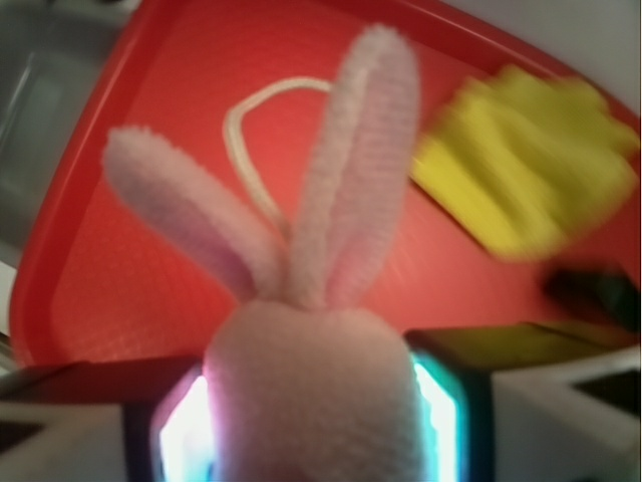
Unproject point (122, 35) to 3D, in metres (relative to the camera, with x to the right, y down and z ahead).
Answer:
(-0.102, -0.117, 0.173)

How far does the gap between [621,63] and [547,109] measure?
0.051 meters

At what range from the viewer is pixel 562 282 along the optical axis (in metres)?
0.185

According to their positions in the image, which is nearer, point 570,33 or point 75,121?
point 570,33

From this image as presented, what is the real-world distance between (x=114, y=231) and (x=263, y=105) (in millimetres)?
111

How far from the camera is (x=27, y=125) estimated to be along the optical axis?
0.633 ft

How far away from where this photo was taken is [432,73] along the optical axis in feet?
0.605

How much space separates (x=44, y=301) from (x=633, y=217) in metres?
0.362

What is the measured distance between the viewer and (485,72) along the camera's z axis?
184 mm

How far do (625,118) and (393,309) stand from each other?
7.26 inches

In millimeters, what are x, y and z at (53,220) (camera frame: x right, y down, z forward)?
(-140, -14, 175)

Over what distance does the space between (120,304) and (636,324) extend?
11.13 inches

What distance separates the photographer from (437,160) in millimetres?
180

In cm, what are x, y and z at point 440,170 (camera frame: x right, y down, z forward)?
(7.5, -4.2, 18.0)

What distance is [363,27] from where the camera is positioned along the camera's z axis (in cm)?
18.4

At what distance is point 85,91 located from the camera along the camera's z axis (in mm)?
192

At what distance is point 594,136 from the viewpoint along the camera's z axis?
17.1 cm

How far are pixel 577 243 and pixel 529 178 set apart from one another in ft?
0.178

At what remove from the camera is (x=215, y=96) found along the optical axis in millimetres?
185
